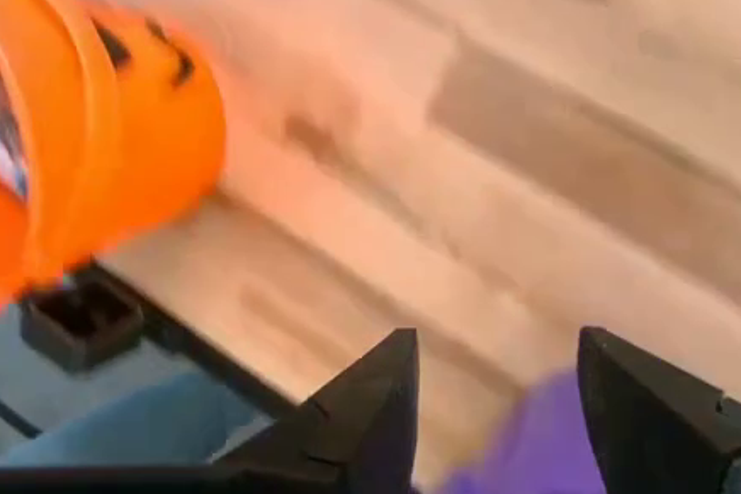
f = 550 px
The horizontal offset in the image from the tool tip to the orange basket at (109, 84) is 14.2 cm left.
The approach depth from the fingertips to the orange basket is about 12.2 cm.
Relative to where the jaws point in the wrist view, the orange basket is 4.4 cm up.
